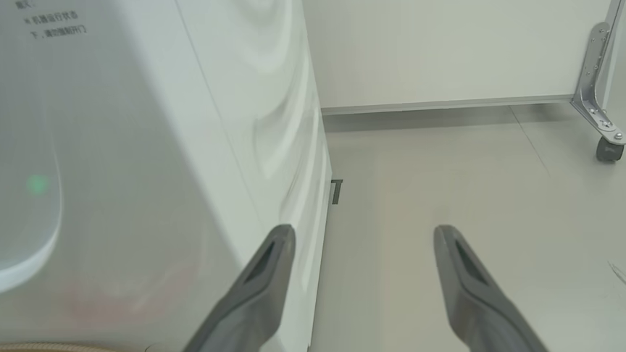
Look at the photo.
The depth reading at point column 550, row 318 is 44.2 cm.
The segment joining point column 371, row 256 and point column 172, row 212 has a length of 41.8 cm.
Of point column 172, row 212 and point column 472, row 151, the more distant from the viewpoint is point column 472, row 151.
